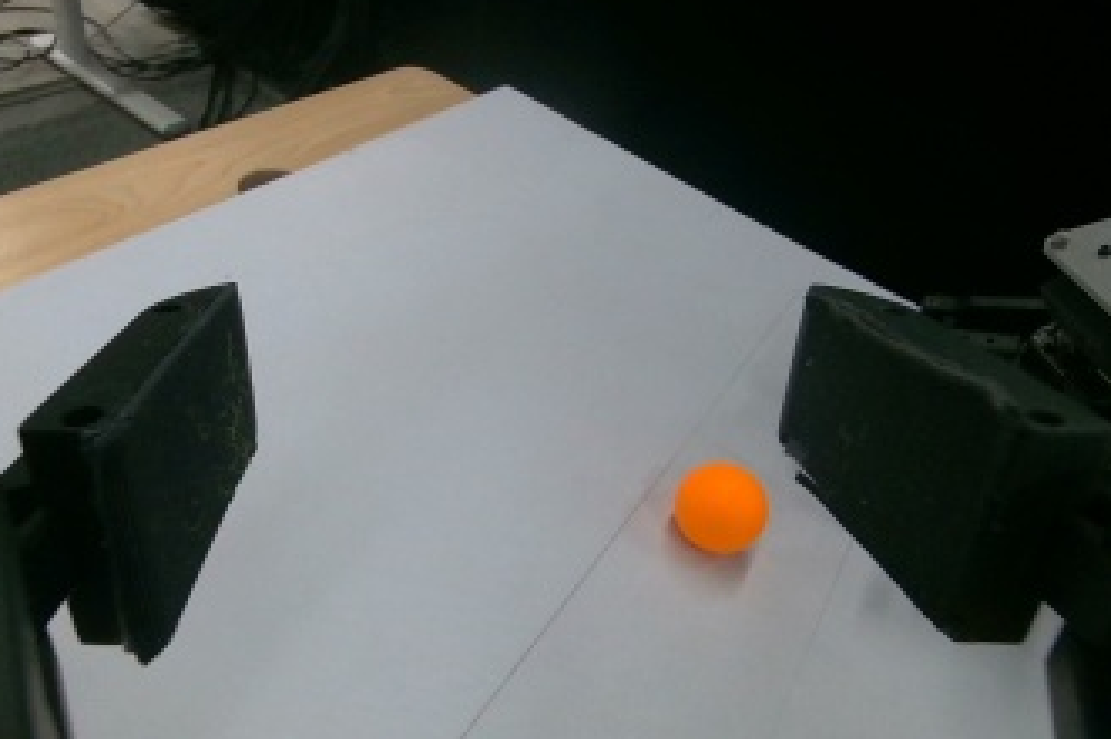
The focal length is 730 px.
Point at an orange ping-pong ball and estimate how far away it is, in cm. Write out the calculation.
Location: (723, 502)
Edges: (721, 461), (721, 552)
Size in pixels = 552 - 461 = 91 px
True size ≈ 3.9 cm
Depth = focal length · true size / size in pixels = 730 · 3.9 / 91 = 31.3 cm
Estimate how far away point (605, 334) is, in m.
0.433
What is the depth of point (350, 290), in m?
0.412
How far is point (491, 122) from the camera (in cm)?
59.9
